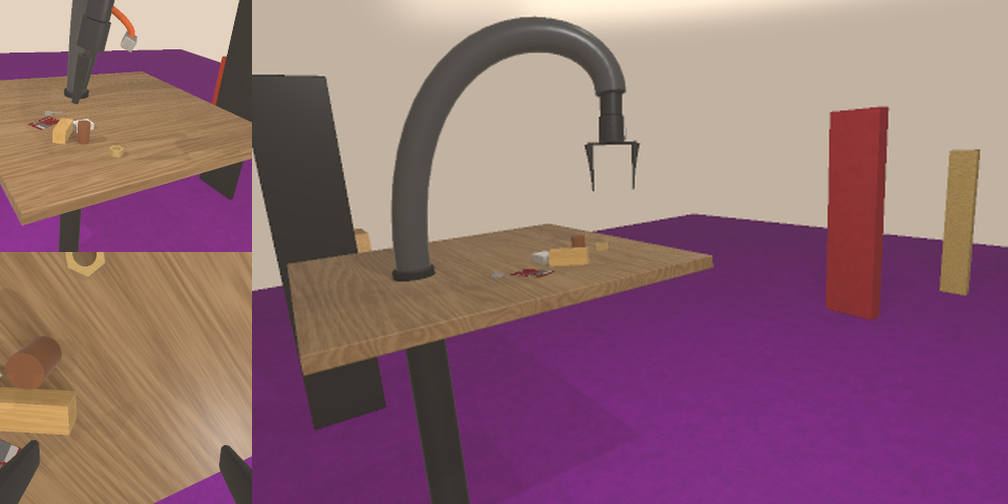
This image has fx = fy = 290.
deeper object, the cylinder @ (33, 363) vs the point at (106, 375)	The point at (106, 375).
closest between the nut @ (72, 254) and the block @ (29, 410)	The nut.
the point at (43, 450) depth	34.6 cm.
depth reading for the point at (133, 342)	28.8 cm.
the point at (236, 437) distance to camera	32.2 cm.
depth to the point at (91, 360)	29.8 cm.
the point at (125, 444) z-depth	33.5 cm.
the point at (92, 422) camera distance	32.6 cm.
